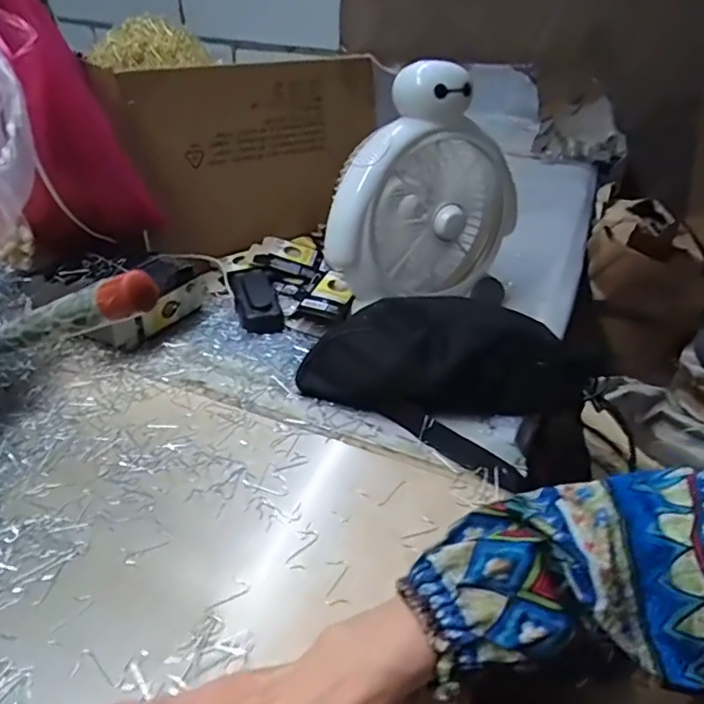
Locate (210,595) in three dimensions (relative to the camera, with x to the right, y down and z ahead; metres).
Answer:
(-0.099, 0.171, 0.389)

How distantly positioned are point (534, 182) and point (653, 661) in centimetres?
105.8

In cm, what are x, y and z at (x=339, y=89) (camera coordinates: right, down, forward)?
(-1.7, -35.8, 75.6)

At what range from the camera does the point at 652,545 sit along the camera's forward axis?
307 millimetres

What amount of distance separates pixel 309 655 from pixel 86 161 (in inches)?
20.46

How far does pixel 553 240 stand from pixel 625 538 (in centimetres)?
71.2

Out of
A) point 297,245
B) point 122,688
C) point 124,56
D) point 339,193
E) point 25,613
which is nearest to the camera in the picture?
point 122,688

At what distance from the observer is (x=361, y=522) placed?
443mm

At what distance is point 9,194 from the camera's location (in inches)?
19.51

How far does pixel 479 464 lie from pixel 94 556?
1.036ft

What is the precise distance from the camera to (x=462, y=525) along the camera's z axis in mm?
345

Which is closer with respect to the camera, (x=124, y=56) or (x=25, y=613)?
(x=25, y=613)

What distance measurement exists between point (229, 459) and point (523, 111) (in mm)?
1363

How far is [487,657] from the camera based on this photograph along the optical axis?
30.3 cm

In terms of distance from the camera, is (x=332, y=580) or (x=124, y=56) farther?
(x=124, y=56)

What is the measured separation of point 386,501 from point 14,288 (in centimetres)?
41.9

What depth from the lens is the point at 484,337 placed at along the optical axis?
49.8 cm

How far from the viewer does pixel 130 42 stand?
38.26 inches

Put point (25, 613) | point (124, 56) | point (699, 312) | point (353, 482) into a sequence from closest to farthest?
point (25, 613)
point (353, 482)
point (699, 312)
point (124, 56)

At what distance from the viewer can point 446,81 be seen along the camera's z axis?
1.812 feet

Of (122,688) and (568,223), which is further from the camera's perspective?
(568,223)

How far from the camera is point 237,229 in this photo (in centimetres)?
90.2

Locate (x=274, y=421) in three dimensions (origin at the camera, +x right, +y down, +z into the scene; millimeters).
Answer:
(-74, 66, 531)
